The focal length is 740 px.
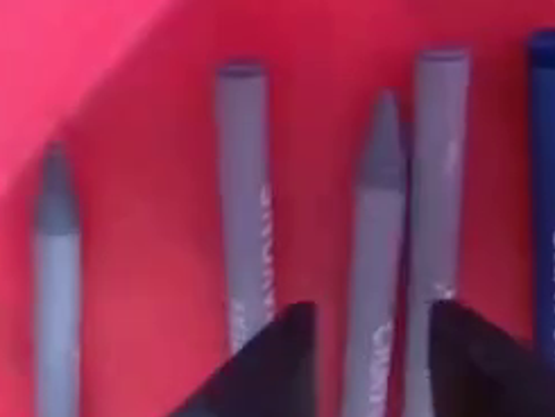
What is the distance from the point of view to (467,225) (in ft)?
0.398

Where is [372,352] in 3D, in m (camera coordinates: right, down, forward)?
(0.017, 0.025, 0.129)

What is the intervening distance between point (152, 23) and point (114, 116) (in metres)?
0.017

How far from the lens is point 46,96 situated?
11.9 cm

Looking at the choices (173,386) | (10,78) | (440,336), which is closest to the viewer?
(440,336)

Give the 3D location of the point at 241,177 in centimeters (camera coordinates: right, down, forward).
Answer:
(-0.6, -0.5, 11.8)

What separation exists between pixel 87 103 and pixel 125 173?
13 millimetres

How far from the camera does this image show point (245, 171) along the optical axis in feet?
0.387

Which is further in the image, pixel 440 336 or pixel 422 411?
pixel 422 411

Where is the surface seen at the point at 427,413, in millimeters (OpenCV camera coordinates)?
(28, 38, 136)

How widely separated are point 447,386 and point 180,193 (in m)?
0.056

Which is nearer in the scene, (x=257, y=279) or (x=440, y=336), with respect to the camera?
(x=440, y=336)

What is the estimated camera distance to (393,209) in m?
0.117

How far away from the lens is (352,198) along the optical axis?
0.121m

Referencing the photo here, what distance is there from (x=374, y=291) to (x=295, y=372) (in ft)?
0.149

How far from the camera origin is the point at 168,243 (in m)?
0.129

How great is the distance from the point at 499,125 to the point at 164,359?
75 mm

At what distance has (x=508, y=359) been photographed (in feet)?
0.271

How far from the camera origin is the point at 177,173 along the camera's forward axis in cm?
12.3

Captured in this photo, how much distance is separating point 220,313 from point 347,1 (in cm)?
6.0

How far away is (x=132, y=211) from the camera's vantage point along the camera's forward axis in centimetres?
12.7

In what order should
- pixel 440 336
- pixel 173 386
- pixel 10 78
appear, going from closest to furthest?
pixel 440 336, pixel 10 78, pixel 173 386
